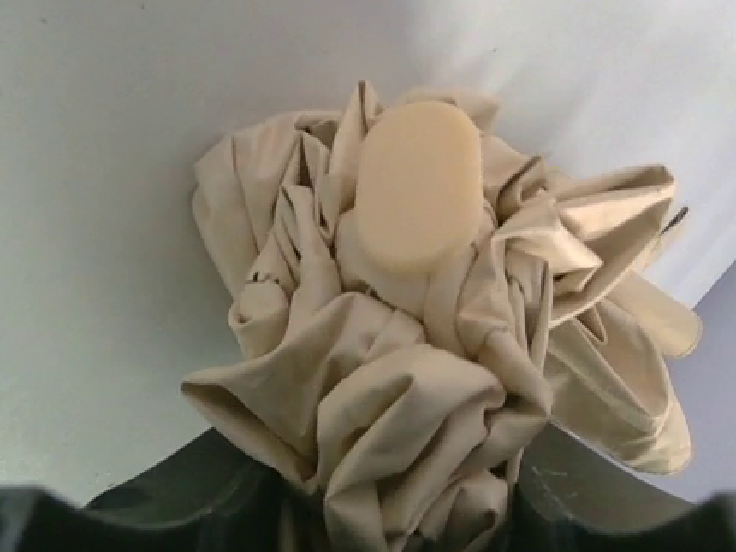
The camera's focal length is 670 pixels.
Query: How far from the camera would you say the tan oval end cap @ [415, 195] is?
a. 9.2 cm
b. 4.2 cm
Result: a. 9.2 cm
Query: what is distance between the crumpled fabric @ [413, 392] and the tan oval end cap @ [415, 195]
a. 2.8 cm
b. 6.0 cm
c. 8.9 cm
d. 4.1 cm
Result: a. 2.8 cm
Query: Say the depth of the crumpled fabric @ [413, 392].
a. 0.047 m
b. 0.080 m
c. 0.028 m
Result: b. 0.080 m
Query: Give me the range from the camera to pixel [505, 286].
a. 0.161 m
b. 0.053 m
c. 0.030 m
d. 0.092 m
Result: d. 0.092 m
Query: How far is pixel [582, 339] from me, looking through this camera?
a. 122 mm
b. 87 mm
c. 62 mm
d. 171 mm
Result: a. 122 mm
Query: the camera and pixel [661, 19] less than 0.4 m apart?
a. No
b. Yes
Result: b. Yes
